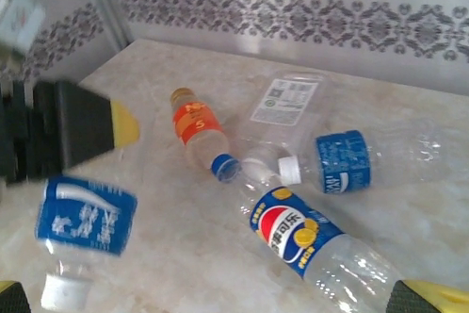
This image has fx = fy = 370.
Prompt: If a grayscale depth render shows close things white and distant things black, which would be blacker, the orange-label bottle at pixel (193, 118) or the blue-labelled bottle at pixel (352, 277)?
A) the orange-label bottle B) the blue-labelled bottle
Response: A) the orange-label bottle

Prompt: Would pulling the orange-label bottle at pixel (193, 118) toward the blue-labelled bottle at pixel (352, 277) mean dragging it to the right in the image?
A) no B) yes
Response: B) yes

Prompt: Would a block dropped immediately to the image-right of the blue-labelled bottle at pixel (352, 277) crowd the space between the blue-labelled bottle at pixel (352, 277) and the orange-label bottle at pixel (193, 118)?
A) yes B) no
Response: B) no

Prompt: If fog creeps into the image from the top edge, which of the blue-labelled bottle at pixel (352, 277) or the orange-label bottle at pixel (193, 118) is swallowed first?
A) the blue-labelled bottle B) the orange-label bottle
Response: B) the orange-label bottle

